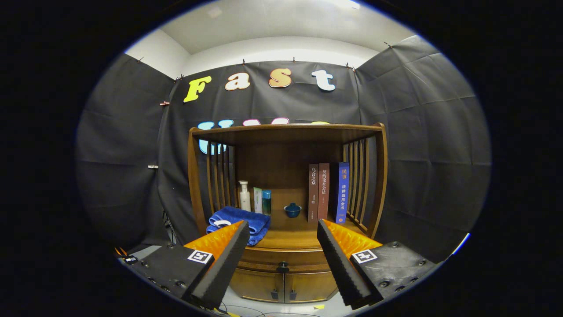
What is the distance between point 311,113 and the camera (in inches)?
40.81

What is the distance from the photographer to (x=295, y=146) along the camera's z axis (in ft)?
2.25

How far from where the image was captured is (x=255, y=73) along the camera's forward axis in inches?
40.83

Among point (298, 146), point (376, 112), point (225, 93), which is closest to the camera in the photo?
point (298, 146)

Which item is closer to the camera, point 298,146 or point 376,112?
point 298,146

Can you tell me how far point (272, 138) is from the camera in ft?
1.61

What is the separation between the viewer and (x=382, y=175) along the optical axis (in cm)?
32.0

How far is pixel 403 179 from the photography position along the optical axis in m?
0.67

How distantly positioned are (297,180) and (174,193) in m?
1.13

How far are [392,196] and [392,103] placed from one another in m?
0.77

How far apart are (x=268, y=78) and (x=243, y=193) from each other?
1.10m

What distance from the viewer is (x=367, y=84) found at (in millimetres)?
952

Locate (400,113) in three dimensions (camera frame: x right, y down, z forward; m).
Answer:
(0.802, -0.408, 0.694)

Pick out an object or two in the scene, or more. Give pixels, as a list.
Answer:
- cabinet (286, 211)

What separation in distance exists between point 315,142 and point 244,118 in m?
0.68

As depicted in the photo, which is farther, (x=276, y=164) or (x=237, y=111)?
(x=237, y=111)

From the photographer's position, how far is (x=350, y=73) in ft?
3.39

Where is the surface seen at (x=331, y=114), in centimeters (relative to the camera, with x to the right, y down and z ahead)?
(36.9, -45.2, 103.6)
